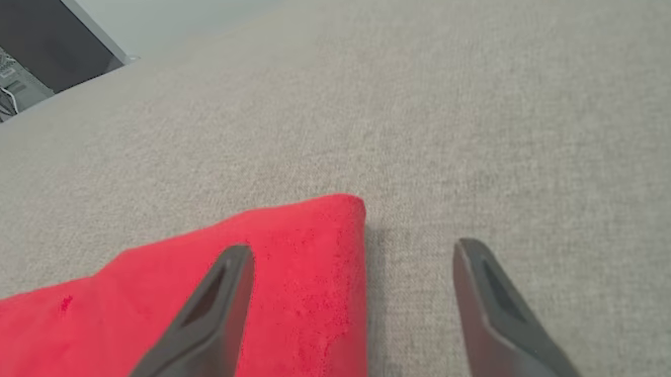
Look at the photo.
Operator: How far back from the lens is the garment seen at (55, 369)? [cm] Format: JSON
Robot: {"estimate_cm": 17.4}
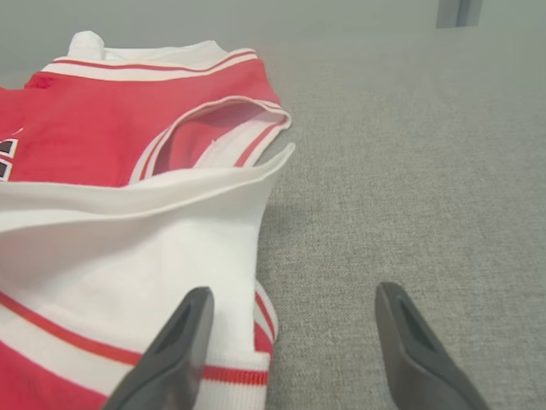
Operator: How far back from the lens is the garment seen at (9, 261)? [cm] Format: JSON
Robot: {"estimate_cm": 13.0}
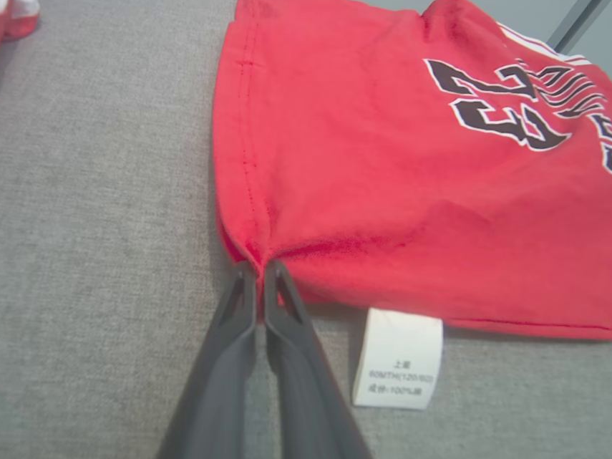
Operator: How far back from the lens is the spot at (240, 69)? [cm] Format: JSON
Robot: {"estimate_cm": 19.1}
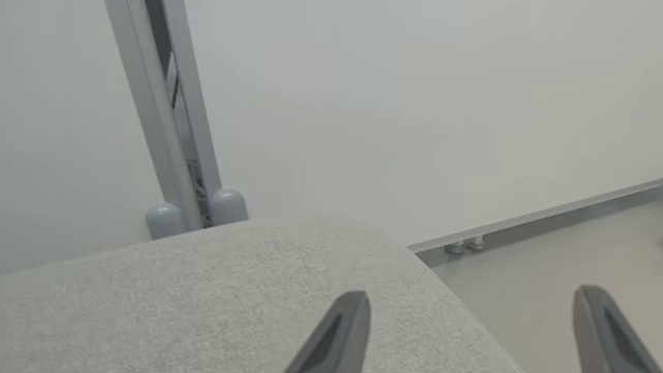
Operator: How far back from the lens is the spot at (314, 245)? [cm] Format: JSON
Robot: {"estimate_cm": 36.7}
